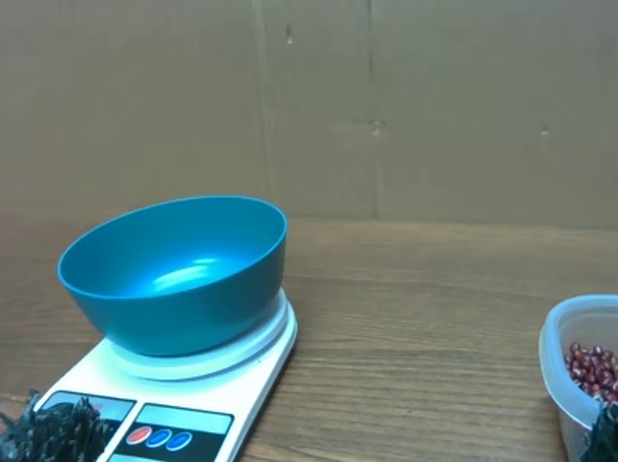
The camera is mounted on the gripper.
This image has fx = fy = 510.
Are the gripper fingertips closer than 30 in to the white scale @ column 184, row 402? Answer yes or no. yes
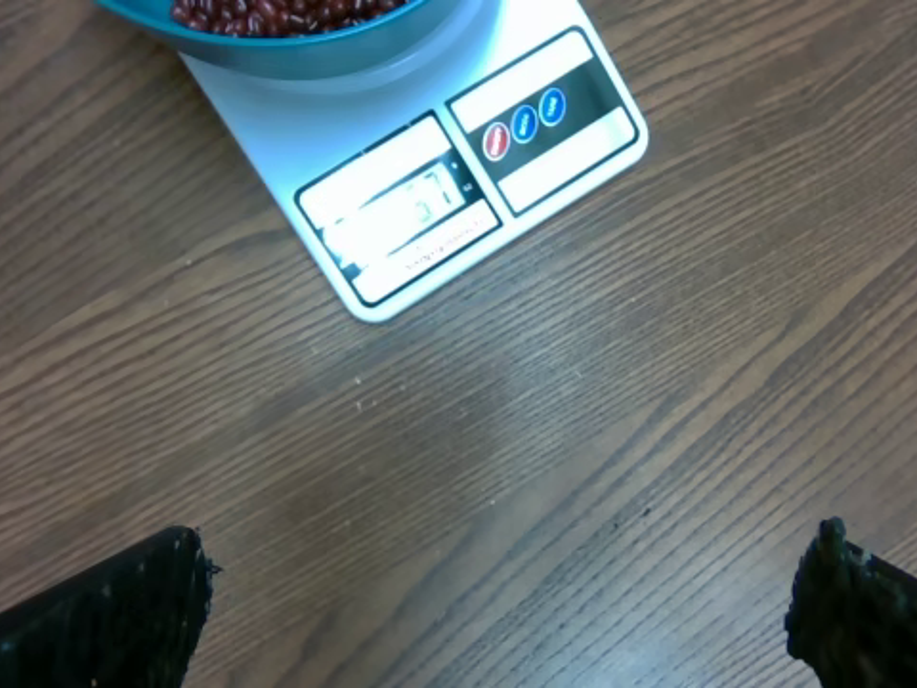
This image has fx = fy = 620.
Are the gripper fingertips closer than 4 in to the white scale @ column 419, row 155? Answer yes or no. no
